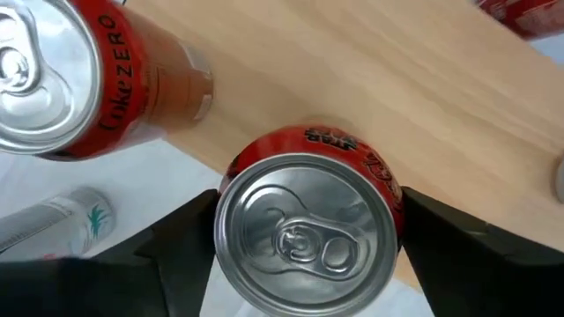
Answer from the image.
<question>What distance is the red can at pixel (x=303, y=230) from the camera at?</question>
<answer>8.8 centimeters.</answer>
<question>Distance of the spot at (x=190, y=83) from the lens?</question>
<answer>15.6 centimeters.</answer>
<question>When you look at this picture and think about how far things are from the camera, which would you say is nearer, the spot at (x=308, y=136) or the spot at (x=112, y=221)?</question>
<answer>The spot at (x=308, y=136).</answer>
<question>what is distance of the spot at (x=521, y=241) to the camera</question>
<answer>6.8 centimeters.</answer>
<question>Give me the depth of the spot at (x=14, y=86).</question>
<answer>9.3 centimeters.</answer>
